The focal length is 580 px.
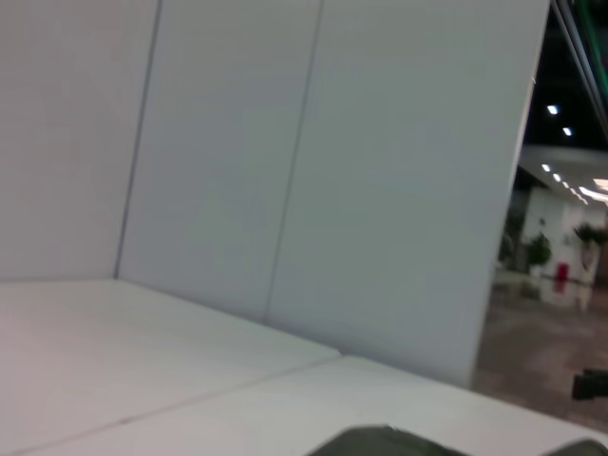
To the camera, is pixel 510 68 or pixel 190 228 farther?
pixel 190 228

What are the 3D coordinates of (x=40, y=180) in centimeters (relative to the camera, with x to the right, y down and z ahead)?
(-47.5, -9.5, 107.8)

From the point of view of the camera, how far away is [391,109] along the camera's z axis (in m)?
0.959

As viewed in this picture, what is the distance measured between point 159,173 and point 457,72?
0.635 metres

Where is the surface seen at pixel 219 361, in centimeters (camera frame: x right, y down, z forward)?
(-10.8, 18.0, 80.1)

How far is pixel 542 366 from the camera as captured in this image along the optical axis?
11.683 ft

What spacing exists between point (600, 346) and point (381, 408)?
4377 millimetres

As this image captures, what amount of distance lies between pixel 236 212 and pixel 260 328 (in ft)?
0.762

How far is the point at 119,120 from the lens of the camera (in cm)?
119.2

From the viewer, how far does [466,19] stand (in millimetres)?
904

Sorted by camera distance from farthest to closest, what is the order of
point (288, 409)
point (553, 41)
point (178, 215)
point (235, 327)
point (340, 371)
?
point (553, 41)
point (178, 215)
point (235, 327)
point (340, 371)
point (288, 409)

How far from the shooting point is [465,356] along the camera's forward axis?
0.888 meters

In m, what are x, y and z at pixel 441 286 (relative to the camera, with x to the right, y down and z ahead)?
(0.225, 0.087, 0.910)

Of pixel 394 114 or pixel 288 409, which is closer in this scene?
pixel 288 409

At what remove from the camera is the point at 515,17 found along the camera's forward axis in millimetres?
870

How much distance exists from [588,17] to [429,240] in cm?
445.0

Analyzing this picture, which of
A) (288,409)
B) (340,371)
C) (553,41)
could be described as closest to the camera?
(288,409)

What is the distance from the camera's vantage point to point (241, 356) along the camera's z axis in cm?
83.8

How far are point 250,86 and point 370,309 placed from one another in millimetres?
478

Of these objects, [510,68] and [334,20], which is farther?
[334,20]

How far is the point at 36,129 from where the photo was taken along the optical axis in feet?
3.453

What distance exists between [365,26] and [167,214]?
541 mm

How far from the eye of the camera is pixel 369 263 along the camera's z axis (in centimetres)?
97.3
